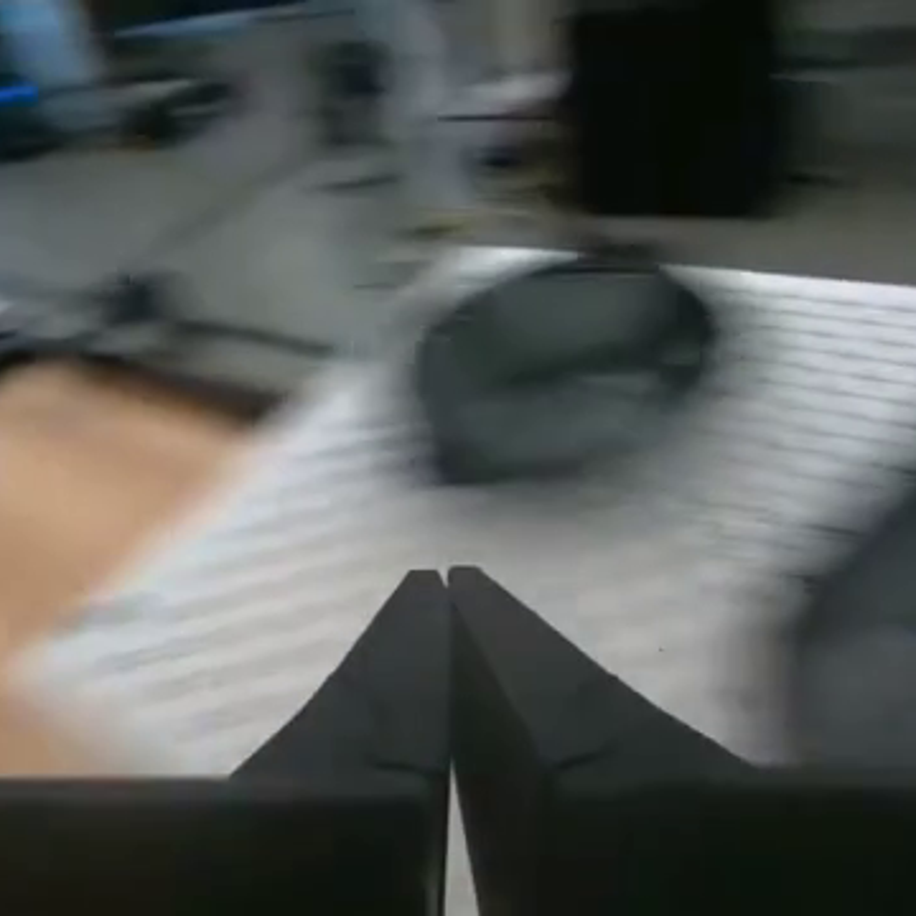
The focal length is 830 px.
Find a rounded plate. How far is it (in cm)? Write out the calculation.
Position in the image: (561, 370)
Edge pixels: (420, 414), (712, 317)
Size in pixels = sqrt((712 - 420)^2 + (414 - 317)^2) = 308 px
Actual size: about 7.8 cm
Distance from the camera = focal length * actual size / size in pixels = 830 * 7.8 / 308 = 21.0 cm
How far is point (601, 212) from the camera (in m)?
2.40
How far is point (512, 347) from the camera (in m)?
0.21
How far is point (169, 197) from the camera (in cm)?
348.9
